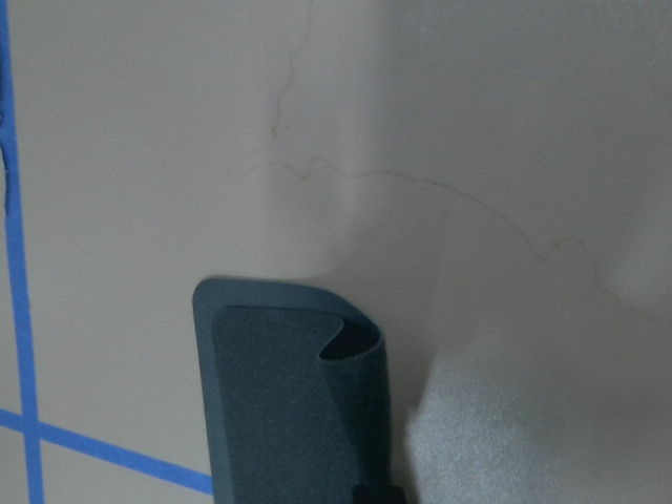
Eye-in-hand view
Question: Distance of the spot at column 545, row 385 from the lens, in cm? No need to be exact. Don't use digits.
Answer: sixteen centimetres

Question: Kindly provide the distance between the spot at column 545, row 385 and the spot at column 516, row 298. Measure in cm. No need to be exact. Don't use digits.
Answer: three centimetres

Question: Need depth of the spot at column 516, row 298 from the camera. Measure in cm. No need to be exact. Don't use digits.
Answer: sixteen centimetres

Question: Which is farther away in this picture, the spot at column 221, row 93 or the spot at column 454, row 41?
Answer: the spot at column 221, row 93

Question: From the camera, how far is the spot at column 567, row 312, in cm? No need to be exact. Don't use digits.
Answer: sixteen centimetres

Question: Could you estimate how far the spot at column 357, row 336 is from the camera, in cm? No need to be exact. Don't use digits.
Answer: eighteen centimetres

